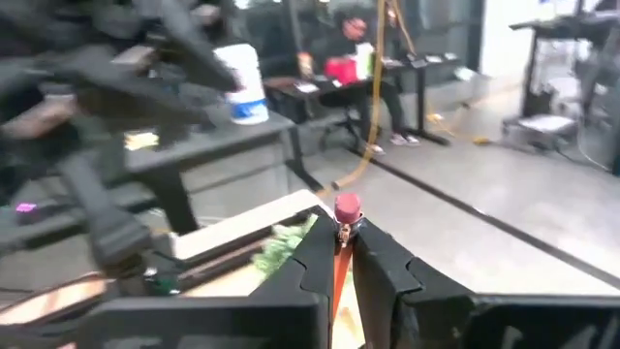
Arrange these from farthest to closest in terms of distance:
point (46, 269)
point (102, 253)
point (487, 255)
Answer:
point (487, 255)
point (46, 269)
point (102, 253)

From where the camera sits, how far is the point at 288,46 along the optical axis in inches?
125.69

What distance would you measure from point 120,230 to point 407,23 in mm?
4307

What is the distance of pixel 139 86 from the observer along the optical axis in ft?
0.685

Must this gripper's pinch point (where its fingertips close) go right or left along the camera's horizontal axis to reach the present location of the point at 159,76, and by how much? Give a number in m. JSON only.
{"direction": "left", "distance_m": 0.121}

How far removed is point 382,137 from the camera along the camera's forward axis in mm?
3263

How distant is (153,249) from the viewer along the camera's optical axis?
1.957 ft

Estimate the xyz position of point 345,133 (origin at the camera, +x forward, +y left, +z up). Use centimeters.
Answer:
(340.9, -31.9, 45.2)

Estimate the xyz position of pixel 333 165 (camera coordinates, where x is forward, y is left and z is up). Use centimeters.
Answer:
(285.1, -16.2, 8.8)

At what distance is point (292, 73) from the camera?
328.9cm

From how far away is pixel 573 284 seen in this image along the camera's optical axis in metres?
1.429

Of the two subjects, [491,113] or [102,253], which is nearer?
[102,253]

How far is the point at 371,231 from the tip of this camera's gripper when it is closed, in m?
0.020

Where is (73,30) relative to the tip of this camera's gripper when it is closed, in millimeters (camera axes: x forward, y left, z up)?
(83, 161, 108)

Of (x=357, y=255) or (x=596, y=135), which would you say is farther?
(x=596, y=135)

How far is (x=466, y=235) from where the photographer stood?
181.4cm

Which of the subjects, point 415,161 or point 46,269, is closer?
point 46,269

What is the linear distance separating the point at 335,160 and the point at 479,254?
1559 mm

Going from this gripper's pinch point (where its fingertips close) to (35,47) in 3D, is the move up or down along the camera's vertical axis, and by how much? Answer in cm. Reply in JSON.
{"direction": "up", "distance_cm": 9.3}

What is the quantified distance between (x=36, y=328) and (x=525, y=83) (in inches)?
138.81

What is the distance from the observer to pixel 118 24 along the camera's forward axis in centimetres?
20.6

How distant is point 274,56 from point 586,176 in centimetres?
281.1

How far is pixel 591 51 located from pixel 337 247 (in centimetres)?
315.9

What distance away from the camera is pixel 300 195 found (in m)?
0.796

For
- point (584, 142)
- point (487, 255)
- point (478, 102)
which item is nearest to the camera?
point (487, 255)

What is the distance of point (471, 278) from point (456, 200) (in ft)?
2.346

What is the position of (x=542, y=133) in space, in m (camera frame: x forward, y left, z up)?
(2.681, -1.958, 0.360)
